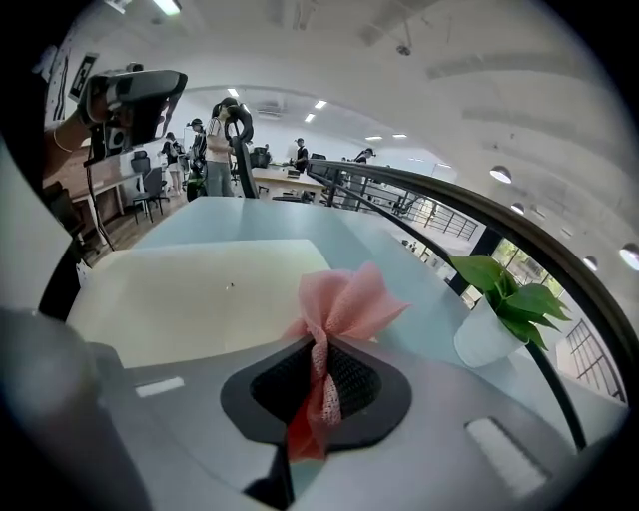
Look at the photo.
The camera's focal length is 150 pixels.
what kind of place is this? a big open indoor workspace
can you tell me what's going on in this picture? a gripper is holding a piece of pink cloth over a pale table with a small potted plant on it, while people stand around in the room behind.
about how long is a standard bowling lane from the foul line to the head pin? it's about 18.3 meters, or 60 feet.
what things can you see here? pink cloth, potted plant, gripper, table, chairs, railing, people
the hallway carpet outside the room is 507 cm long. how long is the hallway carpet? 507 cm
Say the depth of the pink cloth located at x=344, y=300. 11.8 centimetres
